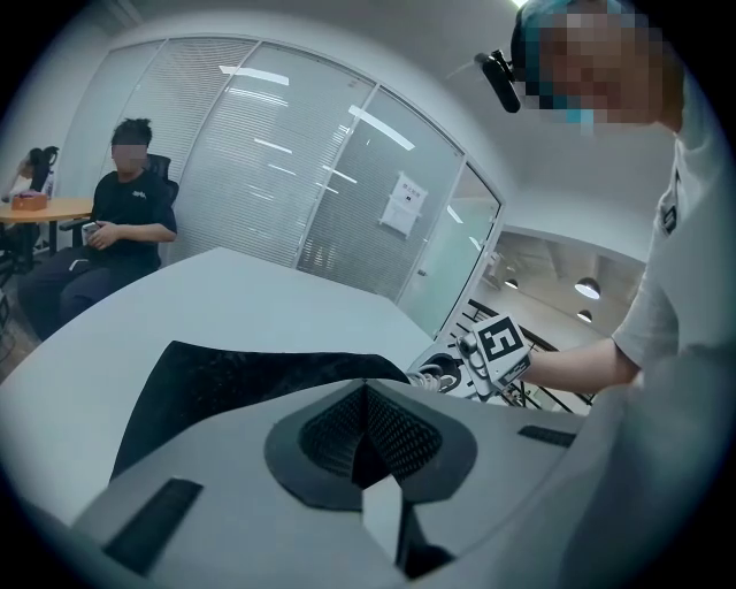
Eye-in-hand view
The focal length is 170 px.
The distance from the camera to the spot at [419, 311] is 1.98 metres.
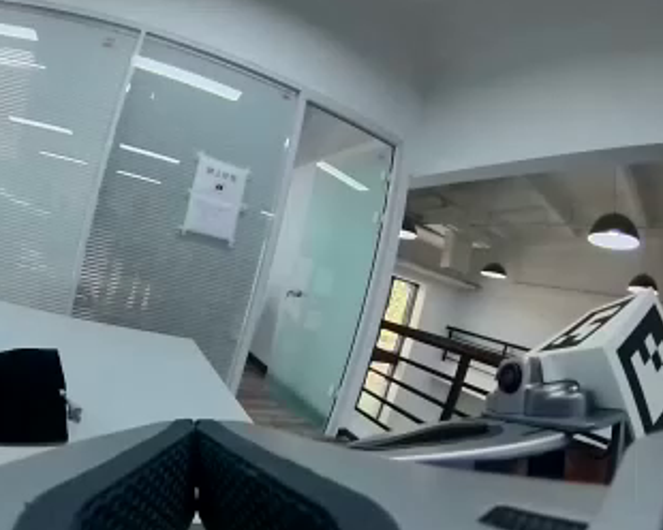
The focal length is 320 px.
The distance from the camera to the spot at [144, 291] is 1.49 metres.
